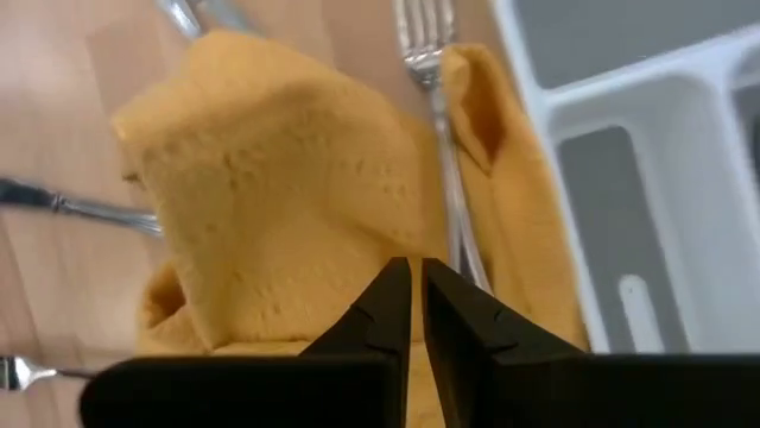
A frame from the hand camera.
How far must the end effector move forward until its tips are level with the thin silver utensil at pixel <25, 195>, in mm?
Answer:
approximately 132 mm
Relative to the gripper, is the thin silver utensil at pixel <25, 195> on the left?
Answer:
yes
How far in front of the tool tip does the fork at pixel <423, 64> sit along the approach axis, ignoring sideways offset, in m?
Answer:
approximately 0.108 m
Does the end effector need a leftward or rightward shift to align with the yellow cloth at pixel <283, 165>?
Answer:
left
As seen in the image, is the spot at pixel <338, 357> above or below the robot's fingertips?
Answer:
below
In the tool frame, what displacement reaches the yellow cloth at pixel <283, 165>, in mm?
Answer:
44 mm left, 24 mm up, 36 mm forward
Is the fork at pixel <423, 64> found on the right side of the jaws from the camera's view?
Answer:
yes
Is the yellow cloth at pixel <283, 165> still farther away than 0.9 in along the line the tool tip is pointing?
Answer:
yes
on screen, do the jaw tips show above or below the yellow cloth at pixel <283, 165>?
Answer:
below
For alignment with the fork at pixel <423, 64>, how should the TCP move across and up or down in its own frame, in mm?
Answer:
11 mm right, 57 mm up
